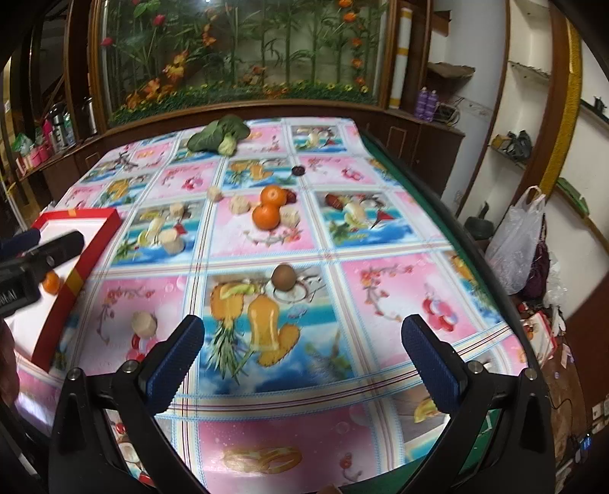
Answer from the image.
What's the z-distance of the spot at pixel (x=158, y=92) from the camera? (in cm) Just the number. 89.2
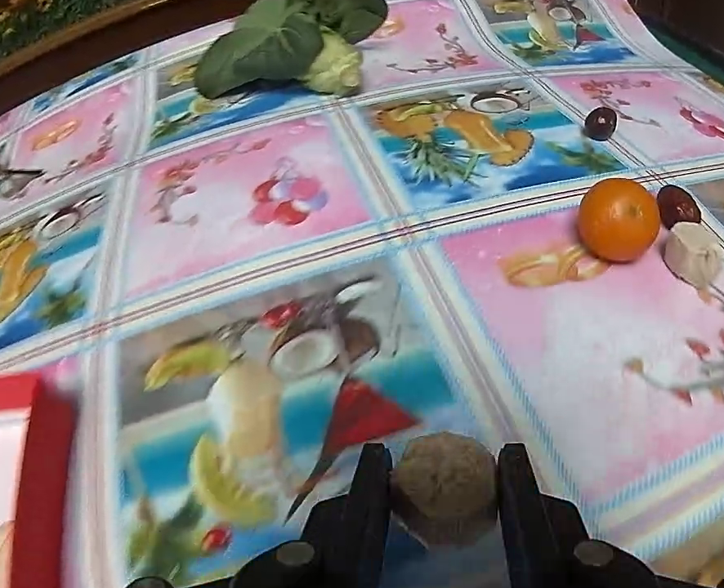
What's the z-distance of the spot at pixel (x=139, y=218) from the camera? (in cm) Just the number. 25.3
